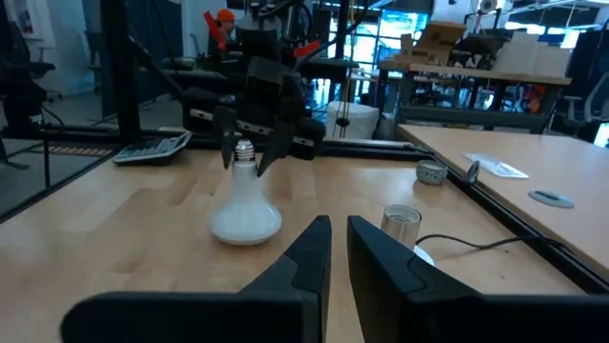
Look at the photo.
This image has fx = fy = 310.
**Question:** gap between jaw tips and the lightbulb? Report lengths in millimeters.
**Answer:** 280

